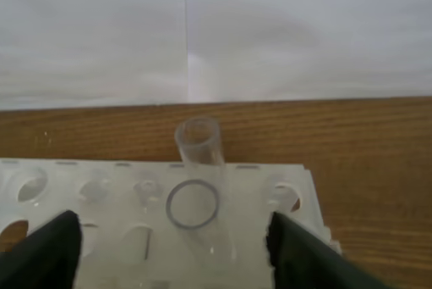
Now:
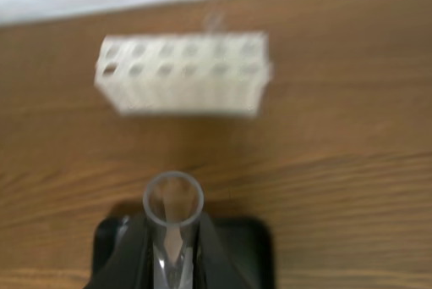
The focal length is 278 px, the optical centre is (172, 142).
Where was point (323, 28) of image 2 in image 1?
[390, 166]
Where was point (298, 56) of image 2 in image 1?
[360, 210]
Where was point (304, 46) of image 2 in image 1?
[367, 193]
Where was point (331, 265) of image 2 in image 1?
out of view
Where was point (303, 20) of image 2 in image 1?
[354, 151]
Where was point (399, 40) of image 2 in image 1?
out of view
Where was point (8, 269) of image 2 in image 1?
out of view
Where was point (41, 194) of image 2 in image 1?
out of view
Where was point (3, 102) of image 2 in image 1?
out of view
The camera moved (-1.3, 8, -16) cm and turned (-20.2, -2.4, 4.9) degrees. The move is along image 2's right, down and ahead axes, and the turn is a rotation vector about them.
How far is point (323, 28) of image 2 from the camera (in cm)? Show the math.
In image 1: (390, 166)
Lens distortion: small
Corrected for the turn = (390, 166) rotated by (20.2, 2.4, -4.9) degrees = (417, 44)
Parallax in x = 417 - 323 = 94 px
Pixels from centre = 417 - 172 = 245 px
Depth = (focal length · move right - pixels from centre · move ahead) / parallax = (278 · (-1.3) - 245 · (-16)) / 94 = (-361.4 - (-3920)) / 94 = 3558.6 / 94 = 37.9 cm
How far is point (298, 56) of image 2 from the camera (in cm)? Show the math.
In image 1: (360, 210)
Lens distortion: small
Corrected for the turn = (360, 210) rotated by (20.2, 2.4, -4.9) degrees = (376, 94)
Parallax in x = 376 - 298 = 78 px
Pixels from centre = 376 - 172 = 204 px
Depth = (focal length · move right - pixels from centre · move ahead) / parallax = (278 · (-1.3) - 204 · (-16)) / 78 = (-361.4 - (-3264)) / 78 = 2902.6 / 78 = 37.2 cm
